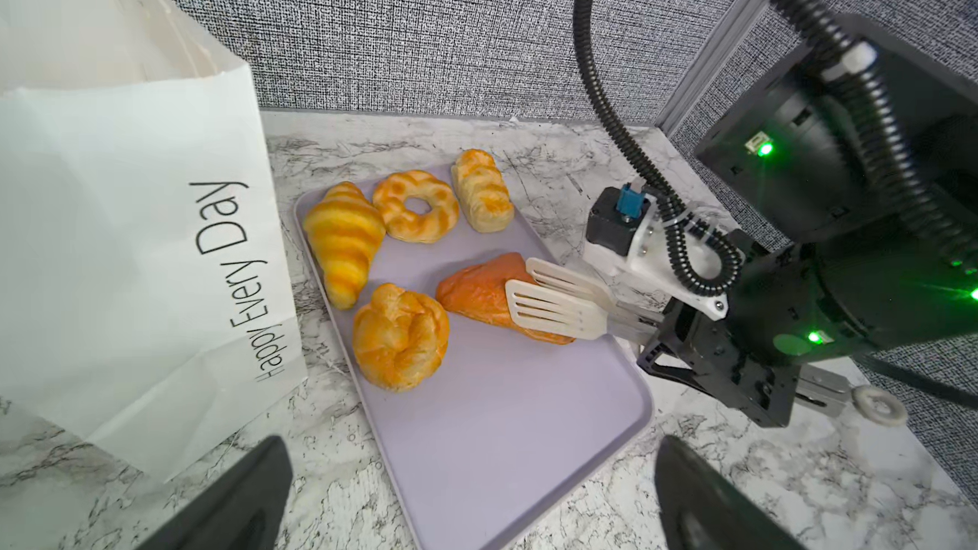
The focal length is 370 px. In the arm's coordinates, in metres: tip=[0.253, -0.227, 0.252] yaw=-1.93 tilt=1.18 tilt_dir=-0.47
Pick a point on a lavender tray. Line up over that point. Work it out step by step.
Lavender tray: pixel (524, 412)
Spot straight below the gripper: (379, 539)
Error right in the picture ≈ 0.123 m
Error up in the picture ≈ 0.091 m
Picture right, in the arm's axes = (cos(yaw), sin(yaw)) = (cos(-1.93), sin(-1.93)) = (-0.352, -0.936)
Picture up, in the arm's axes = (-sin(yaw), cos(yaw)) = (0.936, -0.352)
Move = error right * picture right + error up * picture up = 0.123 * (-0.352, -0.936) + 0.091 * (0.936, -0.352) = (0.042, -0.147) m
New position = tip + move = (0.253, -0.227) + (0.042, -0.147) = (0.295, -0.374) m
Length of the move = sqrt(0.042^2 + (-0.147)^2) = 0.153 m
Lined up already (within 0.02 m)? 0.153 >= 0.02, so no
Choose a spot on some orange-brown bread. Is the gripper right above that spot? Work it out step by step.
Orange-brown bread: pixel (402, 324)
Spot straight below the gripper: (379, 539)
Error right in the picture ≈ -0.003 m
Error up in the picture ≈ 0.141 m
Picture right, in the arm's axes = (cos(yaw), sin(yaw)) = (cos(-1.93), sin(-1.93)) = (-0.352, -0.936)
Picture up, in the arm's axes = (-sin(yaw), cos(yaw)) = (0.936, -0.352)
Move = error right * picture right + error up * picture up = -0.003 * (-0.352, -0.936) + 0.141 * (0.936, -0.352) = (0.133, -0.047) m
New position = tip + move = (0.253, -0.227) + (0.133, -0.047) = (0.386, -0.274) m
Length of the move = sqrt(0.133^2 + (-0.047)^2) = 0.141 m
Lined up (within 0.02 m)? 0.141 >= 0.02, so no
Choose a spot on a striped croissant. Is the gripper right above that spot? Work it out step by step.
Striped croissant: pixel (343, 223)
Spot straight below the gripper: (379, 539)
Error right in the picture ≈ -0.074 m
Error up in the picture ≈ 0.236 m
Picture right, in the arm's axes = (cos(yaw), sin(yaw)) = (cos(-1.93), sin(-1.93)) = (-0.352, -0.936)
Picture up, in the arm's axes = (-sin(yaw), cos(yaw)) = (0.936, -0.352)
Move = error right * picture right + error up * picture up = -0.074 * (-0.352, -0.936) + 0.236 * (0.936, -0.352) = (0.247, -0.014) m
New position = tip + move = (0.253, -0.227) + (0.247, -0.014) = (0.500, -0.241) m
Length of the move = sqrt(0.247^2 + (-0.014)^2) = 0.247 m
Lined up (within 0.02 m)? 0.247 >= 0.02, so no
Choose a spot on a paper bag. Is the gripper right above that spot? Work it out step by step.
Paper bag: pixel (105, 296)
Spot straight below the gripper: (379, 539)
Error right in the picture ≈ -0.134 m
Error up in the picture ≈ 0.061 m
Picture right, in the arm's axes = (cos(yaw), sin(yaw)) = (cos(-1.93), sin(-1.93)) = (-0.352, -0.936)
Picture up, in the arm's axes = (-sin(yaw), cos(yaw)) = (0.936, -0.352)
Move = error right * picture right + error up * picture up = -0.134 * (-0.352, -0.936) + 0.061 * (0.936, -0.352) = (0.104, 0.104) m
New position = tip + move = (0.253, -0.227) + (0.104, 0.104) = (0.357, -0.123) m
Length of the move = sqrt(0.104^2 + 0.104^2) = 0.147 m
Lined up (within 0.02 m)? 0.147 >= 0.02, so no
